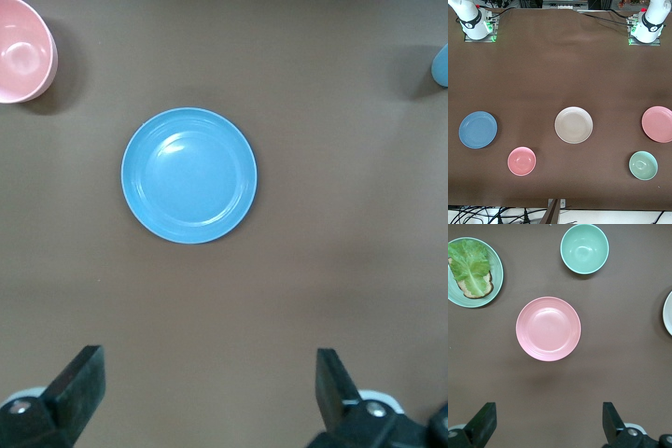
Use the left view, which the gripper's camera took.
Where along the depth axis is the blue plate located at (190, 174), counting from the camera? 21.7in.
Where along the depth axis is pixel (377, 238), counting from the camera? 22.1in.
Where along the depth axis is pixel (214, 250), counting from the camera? 22.5in.
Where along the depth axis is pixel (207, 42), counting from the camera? 20.8in.
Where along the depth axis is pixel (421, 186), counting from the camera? 21.6in.
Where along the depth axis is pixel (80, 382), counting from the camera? 5.1in.
